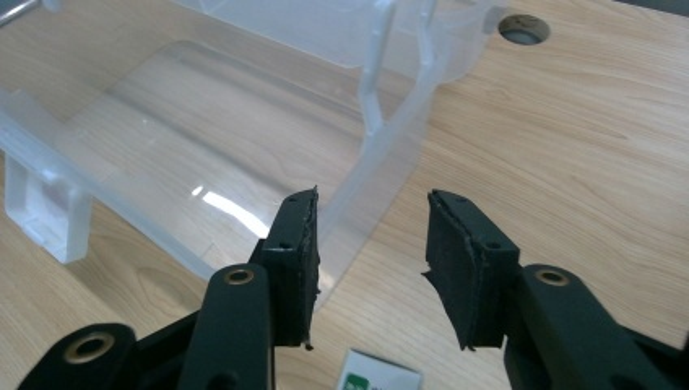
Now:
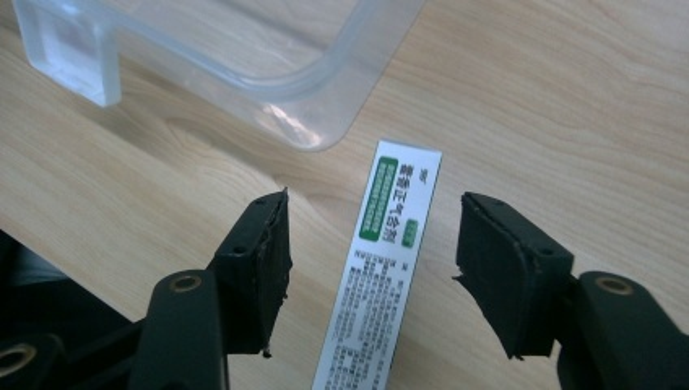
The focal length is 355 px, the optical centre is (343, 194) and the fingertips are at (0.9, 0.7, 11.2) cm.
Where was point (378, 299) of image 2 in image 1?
out of view
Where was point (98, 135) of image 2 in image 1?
[61, 281]
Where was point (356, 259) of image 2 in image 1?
out of view
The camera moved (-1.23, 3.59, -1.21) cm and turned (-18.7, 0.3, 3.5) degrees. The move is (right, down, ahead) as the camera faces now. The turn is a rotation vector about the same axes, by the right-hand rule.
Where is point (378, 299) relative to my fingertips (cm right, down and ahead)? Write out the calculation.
Match in image 1: out of view, so can't triangulate
Depth ~ 13.7 cm
Right of the camera = (x - centre x) * depth / focal length = (378 - 343) * 13.7 / 355 = 1.4 cm
Down from the camera = (y - centre y) * depth / focal length = (299 - 194) * 13.7 / 355 = 4.1 cm
From the fingertips = (right, down, depth) - fingertips = (1.4, 4.1, 13.7) - (0.9, 0.7, 11.2) = (0.5, 3.4, 2.5) cm
Between the fingers? no
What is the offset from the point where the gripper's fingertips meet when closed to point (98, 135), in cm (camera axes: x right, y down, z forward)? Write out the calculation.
Match in image 1: (61, 281)
Lens distortion: small
Without the rotation = (61, 281) rotated by (18.7, -0.3, -3.5) degrees = (69, 180)
Shift in y = 180 - 135 = 45 px
Pixels from centre = 180 - 194 = -14 px
Depth = (focal length * move down - pixels from centre * move ahead) / shift = (355 * 3.59 - (-14) * (-1.21)) / 45 = (1274.45 - 16.94) / 45 = 1257.51 / 45 = 27.9 cm
Right of the camera ~ -19.6 cm
Down from the camera ~ -4.7 cm
From the fingertips = (right, down, depth) - fingertips = (-19.6, -4.7, 27.9) - (0.9, 0.7, 11.2) = (-20.5, -5.4, 16.7) cm
Between the fingers? no
